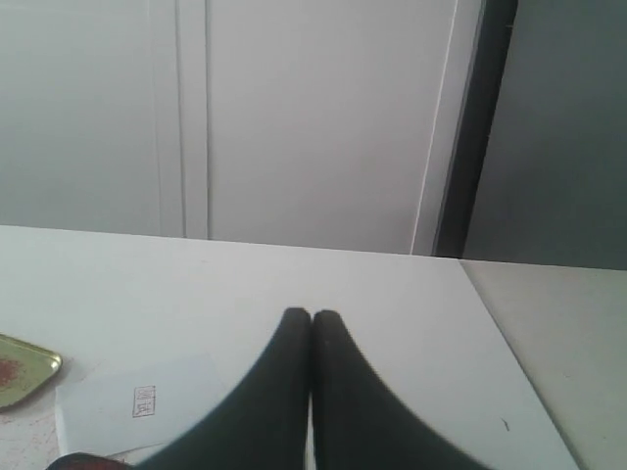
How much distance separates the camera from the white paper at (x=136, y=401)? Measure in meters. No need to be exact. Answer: Estimated at 0.48 m.
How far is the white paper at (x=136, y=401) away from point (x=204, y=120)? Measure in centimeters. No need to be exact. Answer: Close to 74 cm.
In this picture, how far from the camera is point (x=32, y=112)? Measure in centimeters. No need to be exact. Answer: 110 cm from the camera.
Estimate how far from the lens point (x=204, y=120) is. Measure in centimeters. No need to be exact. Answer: About 110 cm from the camera.
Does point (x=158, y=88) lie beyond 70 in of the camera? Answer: No
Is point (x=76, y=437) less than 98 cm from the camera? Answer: Yes
